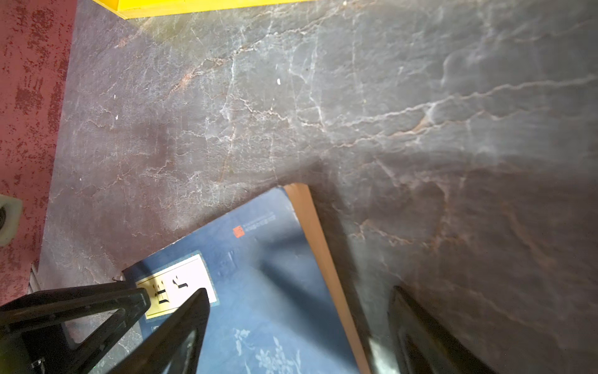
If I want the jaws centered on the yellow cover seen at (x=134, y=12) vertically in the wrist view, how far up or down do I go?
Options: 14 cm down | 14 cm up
14 cm up
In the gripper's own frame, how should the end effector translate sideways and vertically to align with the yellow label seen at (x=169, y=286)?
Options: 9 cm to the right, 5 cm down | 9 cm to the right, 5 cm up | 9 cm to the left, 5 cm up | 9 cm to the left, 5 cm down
9 cm to the left, 5 cm down
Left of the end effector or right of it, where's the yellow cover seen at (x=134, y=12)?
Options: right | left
left
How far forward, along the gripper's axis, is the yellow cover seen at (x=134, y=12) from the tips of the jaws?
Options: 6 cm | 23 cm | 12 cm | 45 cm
23 cm
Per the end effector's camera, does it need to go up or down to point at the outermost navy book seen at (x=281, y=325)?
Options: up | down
down
